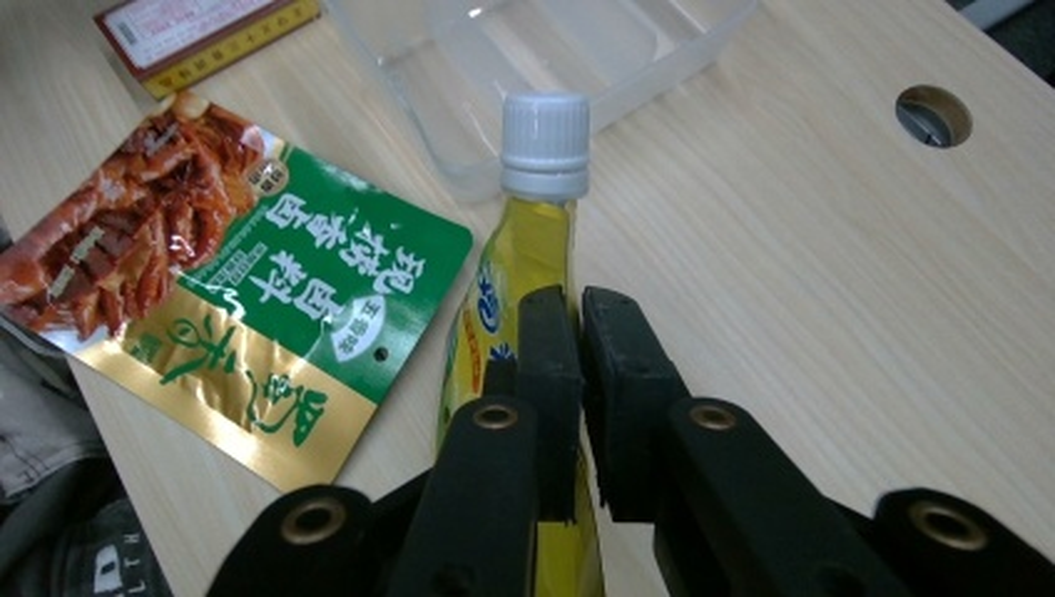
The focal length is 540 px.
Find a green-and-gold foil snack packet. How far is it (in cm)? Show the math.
Location: (230, 272)
Edge pixels: (146, 398), (302, 152)
Apparent size = sqrt((302 - 146)^2 + (398 - 152)^2) = 291 px
Physical size: about 16.0 cm
Distance = focal length * physical size / apparent size = 540 * 16.0 / 291 = 29.7 cm
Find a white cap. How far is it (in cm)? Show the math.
Location: (543, 118)
Edge pixels: (544, 93), (544, 200)
Apparent size = 200 - 93 = 107 px
Physical size: about 2.4 cm
Distance = focal length * physical size / apparent size = 540 * 2.4 / 107 = 12.1 cm
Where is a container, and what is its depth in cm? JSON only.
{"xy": [459, 53], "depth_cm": 35.5}
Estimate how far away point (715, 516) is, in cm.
5.9
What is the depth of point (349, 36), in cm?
34.2
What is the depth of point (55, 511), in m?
0.293
